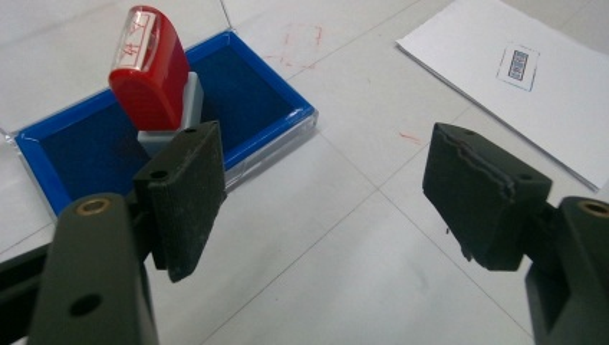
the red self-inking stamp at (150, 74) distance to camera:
5 inches.
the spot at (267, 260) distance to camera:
6 inches.
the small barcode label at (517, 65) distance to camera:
9 inches.
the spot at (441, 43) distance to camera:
9 inches.
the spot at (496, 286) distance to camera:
6 inches.
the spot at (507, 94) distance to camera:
8 inches.
